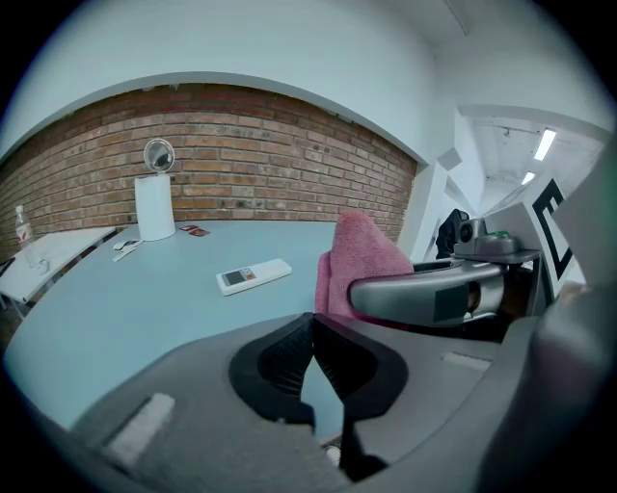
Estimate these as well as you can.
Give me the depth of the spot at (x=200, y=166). 20.3 inches
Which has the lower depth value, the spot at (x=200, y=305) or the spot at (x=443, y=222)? the spot at (x=200, y=305)
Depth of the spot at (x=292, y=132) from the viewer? 25.1 inches
